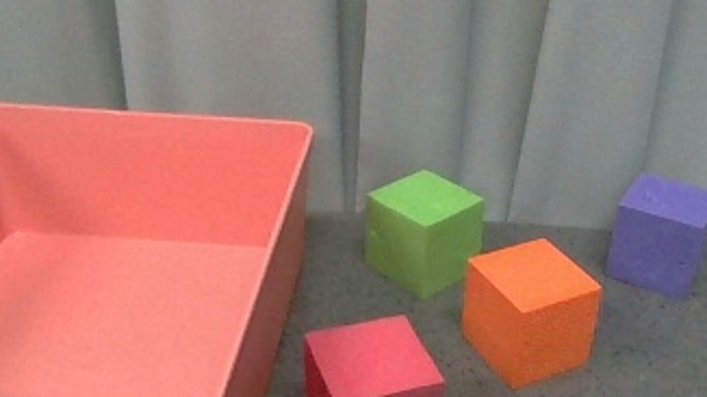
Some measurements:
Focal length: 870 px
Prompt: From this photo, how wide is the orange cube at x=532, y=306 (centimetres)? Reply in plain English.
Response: The real width of the orange cube at x=532, y=306 is roughly 9.2 cm.

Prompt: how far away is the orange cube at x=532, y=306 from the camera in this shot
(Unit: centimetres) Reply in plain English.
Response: From the viewpoint of this photo, the orange cube at x=532, y=306 is 50.6 cm away.

